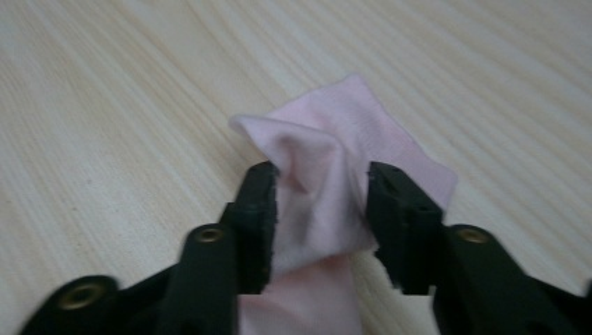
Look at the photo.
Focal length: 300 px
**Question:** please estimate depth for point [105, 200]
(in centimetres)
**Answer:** approx. 12.8 centimetres

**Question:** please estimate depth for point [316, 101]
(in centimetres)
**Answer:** approx. 12.7 centimetres

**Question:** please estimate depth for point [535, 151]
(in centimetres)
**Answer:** approx. 13.2 centimetres

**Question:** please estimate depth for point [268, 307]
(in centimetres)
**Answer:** approx. 9.7 centimetres

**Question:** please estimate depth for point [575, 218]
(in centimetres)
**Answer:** approx. 12.4 centimetres

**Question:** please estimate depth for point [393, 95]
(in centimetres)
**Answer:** approx. 14.0 centimetres

